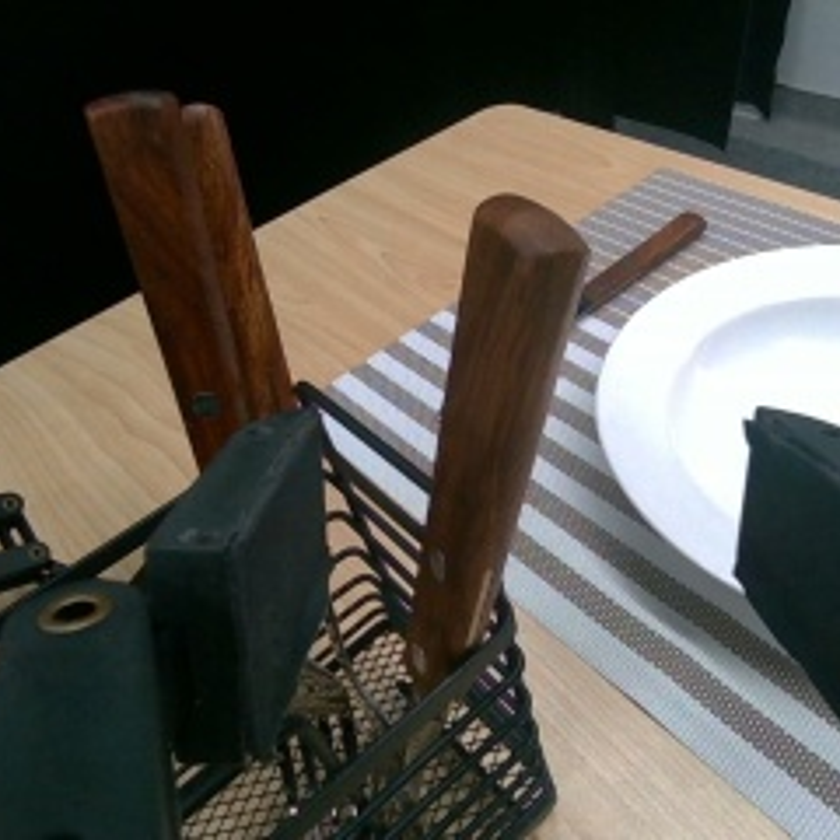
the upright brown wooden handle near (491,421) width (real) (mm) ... 15
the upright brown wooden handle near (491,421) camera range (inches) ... 4.0
